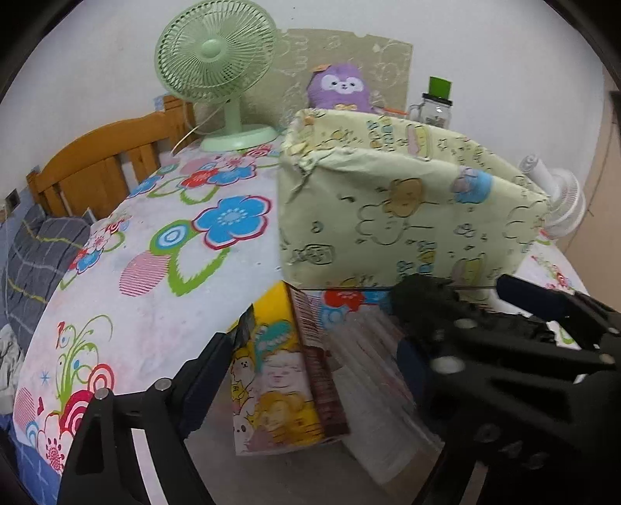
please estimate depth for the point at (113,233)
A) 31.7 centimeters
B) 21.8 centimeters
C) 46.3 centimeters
B)
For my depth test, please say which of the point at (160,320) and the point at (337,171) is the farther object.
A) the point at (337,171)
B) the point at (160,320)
B)
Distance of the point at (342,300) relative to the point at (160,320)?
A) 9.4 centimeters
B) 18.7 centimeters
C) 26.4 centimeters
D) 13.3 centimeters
D)
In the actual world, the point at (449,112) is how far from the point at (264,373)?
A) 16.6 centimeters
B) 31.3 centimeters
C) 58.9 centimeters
C)
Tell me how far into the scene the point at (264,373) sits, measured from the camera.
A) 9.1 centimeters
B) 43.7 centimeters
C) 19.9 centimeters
A)
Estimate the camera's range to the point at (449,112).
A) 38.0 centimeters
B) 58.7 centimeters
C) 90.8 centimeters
A)
